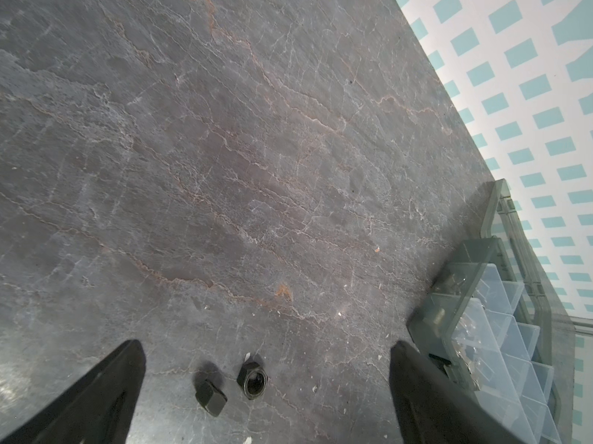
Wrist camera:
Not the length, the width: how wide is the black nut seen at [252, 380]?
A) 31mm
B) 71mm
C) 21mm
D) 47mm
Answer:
C) 21mm
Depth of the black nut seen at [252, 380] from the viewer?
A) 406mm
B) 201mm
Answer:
B) 201mm
